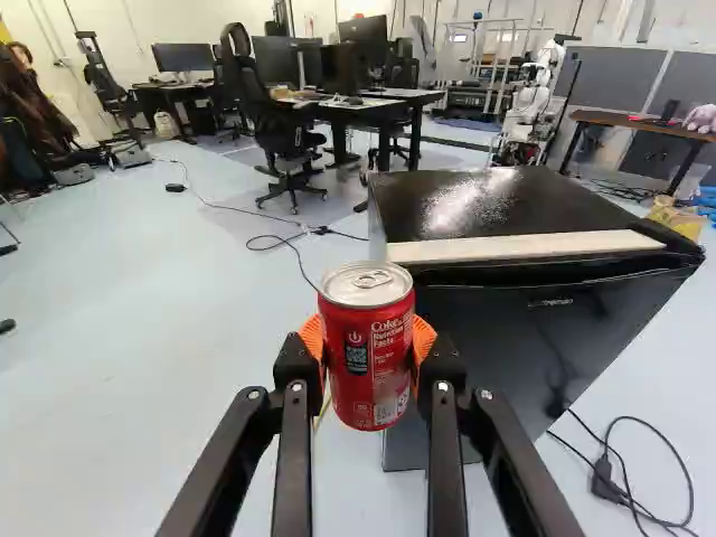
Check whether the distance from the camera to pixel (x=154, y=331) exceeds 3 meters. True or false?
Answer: False.
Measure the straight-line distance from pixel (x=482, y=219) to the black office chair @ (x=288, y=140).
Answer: As the crow flies, pixel (x=482, y=219) to the black office chair @ (x=288, y=140) is 1.91 meters.
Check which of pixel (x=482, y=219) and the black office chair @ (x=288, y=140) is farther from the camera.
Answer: Given pixel (x=482, y=219) and the black office chair @ (x=288, y=140), the farther one from the lens is the black office chair @ (x=288, y=140).
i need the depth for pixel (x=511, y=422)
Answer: From where the picture was taken, pixel (x=511, y=422) is about 0.11 meters away.
